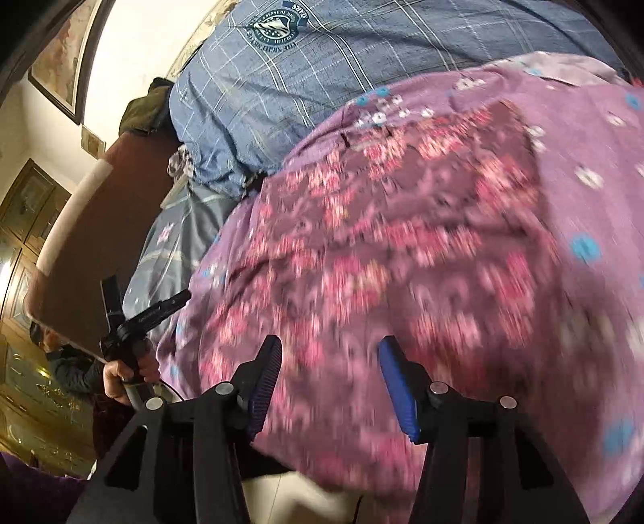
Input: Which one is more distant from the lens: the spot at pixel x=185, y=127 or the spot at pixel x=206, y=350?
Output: the spot at pixel x=185, y=127
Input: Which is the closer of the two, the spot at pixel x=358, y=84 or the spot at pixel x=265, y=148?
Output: the spot at pixel x=358, y=84
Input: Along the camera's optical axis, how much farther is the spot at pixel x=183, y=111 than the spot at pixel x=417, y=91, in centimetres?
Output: 21.6 centimeters
